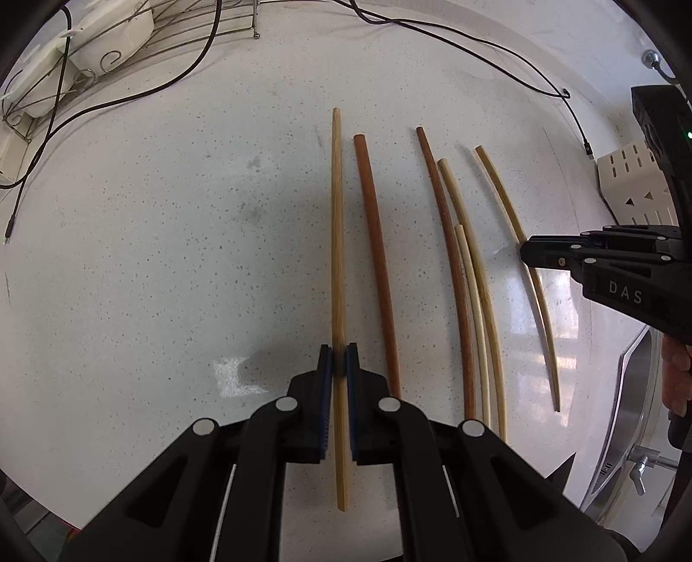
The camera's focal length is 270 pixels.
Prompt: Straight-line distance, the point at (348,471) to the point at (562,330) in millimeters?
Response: The point at (348,471) and the point at (562,330) are 208 millimeters apart.

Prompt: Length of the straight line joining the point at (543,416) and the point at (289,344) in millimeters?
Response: The point at (543,416) and the point at (289,344) are 225 millimeters apart.

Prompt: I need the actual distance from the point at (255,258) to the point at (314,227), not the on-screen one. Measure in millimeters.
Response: Measured point to point, the point at (255,258) and the point at (314,227) are 36 millimeters apart.

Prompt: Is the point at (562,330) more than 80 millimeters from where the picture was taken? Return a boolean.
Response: True

